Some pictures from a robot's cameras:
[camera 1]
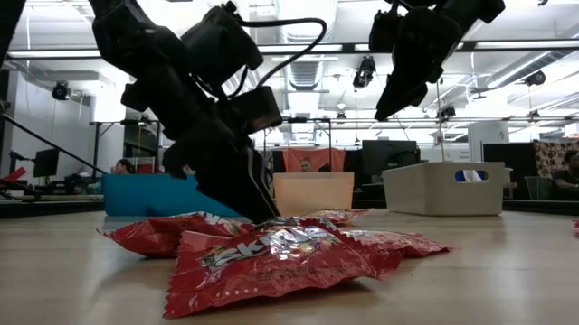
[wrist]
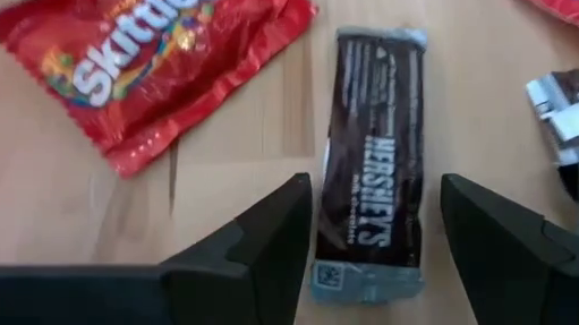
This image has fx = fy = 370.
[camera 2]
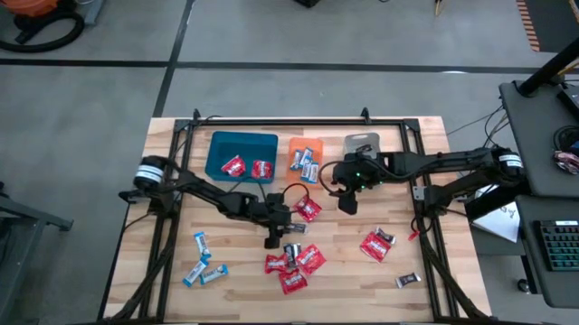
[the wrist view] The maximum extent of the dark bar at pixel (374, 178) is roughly 0.084 metres.
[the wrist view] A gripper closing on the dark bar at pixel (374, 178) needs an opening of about 0.029 metres.
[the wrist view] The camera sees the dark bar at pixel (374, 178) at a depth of 0.104 metres.
